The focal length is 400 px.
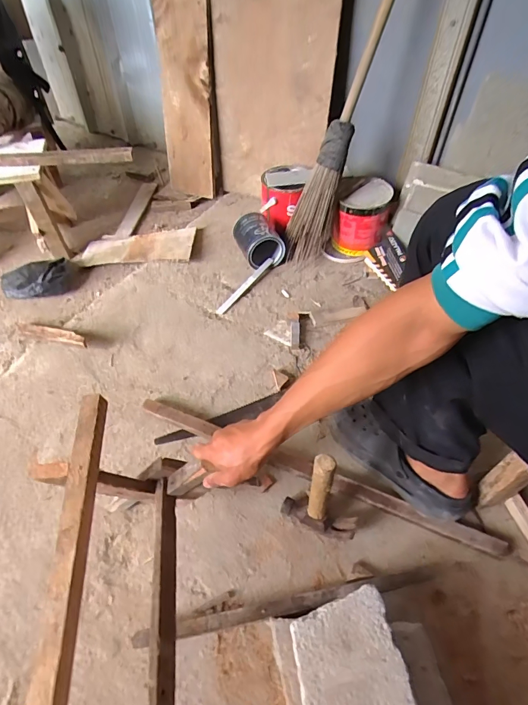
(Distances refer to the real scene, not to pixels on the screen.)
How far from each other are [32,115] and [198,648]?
154.4 cm

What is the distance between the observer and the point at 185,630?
0.572 metres

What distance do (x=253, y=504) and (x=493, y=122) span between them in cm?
97.5

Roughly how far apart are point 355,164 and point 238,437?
880 mm

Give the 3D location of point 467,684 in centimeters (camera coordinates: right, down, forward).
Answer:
(27.5, 44.9, 54.4)

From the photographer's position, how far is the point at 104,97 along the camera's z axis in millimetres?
1473

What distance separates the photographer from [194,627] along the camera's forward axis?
57.3 cm

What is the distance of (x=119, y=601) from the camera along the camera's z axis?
62.2 centimetres

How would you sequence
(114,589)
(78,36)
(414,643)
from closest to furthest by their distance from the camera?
(414,643), (114,589), (78,36)

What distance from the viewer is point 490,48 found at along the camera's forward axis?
2.886 ft

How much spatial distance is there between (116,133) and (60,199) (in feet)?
2.348

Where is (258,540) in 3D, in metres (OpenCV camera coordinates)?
(-0.009, 0.315, 0.671)

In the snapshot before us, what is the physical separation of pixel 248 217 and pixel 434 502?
0.812 m

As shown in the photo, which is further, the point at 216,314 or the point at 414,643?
the point at 216,314

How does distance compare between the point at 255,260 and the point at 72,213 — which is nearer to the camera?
the point at 255,260

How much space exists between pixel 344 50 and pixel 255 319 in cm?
74.3

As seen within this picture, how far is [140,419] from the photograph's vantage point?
0.826 metres

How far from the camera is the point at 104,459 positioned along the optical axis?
0.771m

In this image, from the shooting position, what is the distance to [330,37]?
110.3 cm

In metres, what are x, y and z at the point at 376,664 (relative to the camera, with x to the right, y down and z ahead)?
(0.129, 0.356, 0.459)

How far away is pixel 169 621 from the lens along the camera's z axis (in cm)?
51.6

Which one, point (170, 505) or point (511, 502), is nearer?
point (170, 505)

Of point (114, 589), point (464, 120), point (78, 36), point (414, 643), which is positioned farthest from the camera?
point (78, 36)
